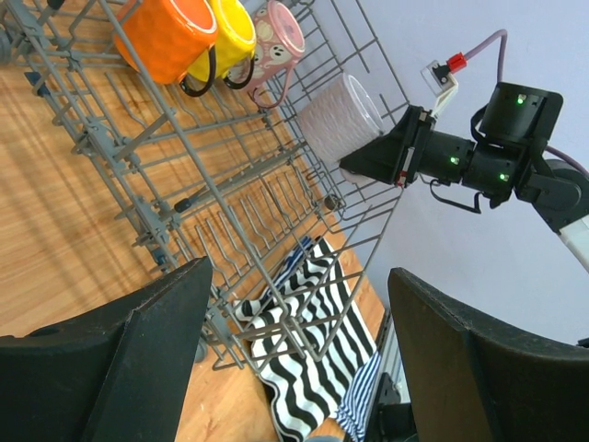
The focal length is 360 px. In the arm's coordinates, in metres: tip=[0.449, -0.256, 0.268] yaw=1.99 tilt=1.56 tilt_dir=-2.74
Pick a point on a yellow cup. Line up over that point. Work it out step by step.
Yellow cup: at (236, 34)
Going straight down, the gripper lands at: (51, 374)
Gap right in the image ≈ -0.001 m
Gap up in the image ≈ 0.383 m
Image right, in the arm's axes = (cos(yaw), sin(yaw)) = (cos(1.99), sin(1.99)) = (-0.407, 0.913)
Image up, in the arm's axes = (-sin(yaw), cos(yaw)) = (-0.913, -0.407)
Move = gap right × image right + gap up × image up = -0.001 × (-0.407, 0.913) + 0.383 × (-0.913, -0.407) = (-0.349, -0.157) m
New position = tip + move = (0.449, -0.256) + (-0.349, -0.157) = (0.100, -0.413) m
Distance to move = √((-0.349)² + (-0.157)²) = 0.383 m
Lined up before moving (within 0.02 m)? 0.383 ≥ 0.02, so no
